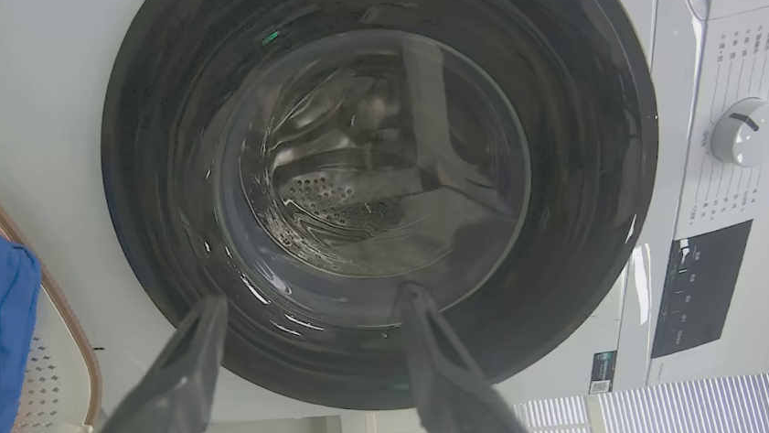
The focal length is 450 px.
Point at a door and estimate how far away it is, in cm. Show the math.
Location: (147, 148)
Edges: (105, 187), (652, 187)
Size in the image = 652 − 105 = 547 px
Actual size ≈ 49.1 cm
Distance = focal length × actual size / size in the image = 450 × 49.1 / 547 = 40.4 cm
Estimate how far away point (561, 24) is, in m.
0.323
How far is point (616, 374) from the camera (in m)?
0.526
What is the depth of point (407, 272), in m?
0.516
